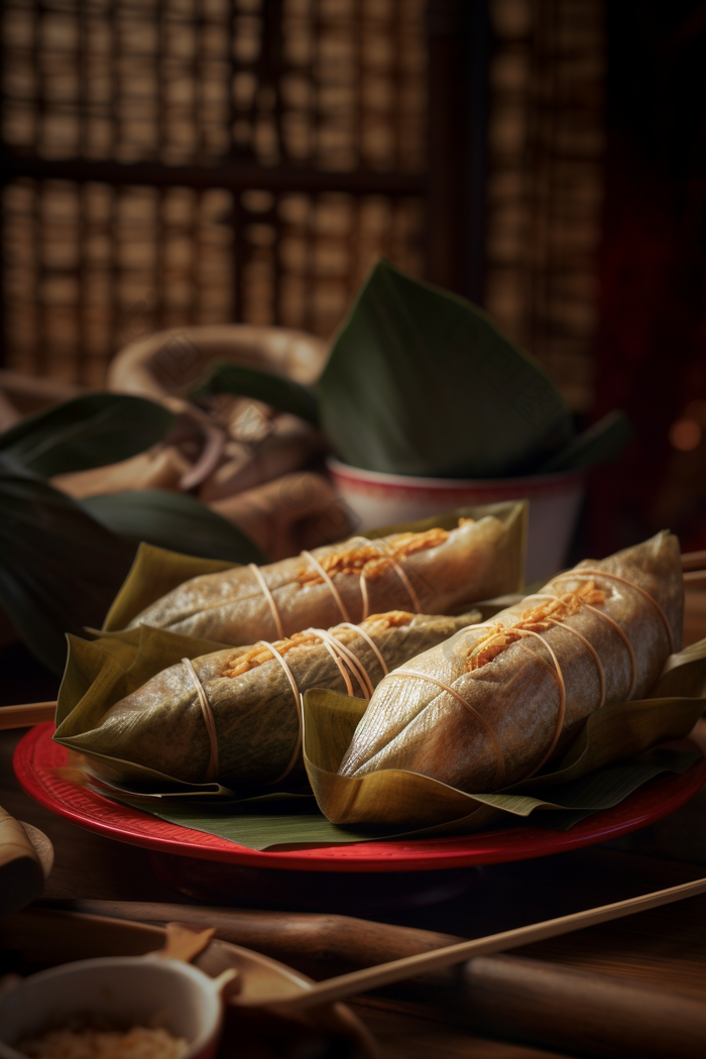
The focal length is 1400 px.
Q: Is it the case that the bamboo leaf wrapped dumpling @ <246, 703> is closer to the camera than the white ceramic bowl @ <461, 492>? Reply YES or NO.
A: YES.
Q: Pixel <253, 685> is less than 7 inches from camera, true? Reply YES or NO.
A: NO.
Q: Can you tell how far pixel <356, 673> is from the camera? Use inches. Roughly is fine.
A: 18 inches.
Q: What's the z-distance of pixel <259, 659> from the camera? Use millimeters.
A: 466 millimeters.
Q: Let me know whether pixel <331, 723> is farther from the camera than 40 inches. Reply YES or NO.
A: NO.
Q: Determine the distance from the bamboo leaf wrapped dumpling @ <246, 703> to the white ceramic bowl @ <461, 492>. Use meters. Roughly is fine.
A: 0.21 meters.
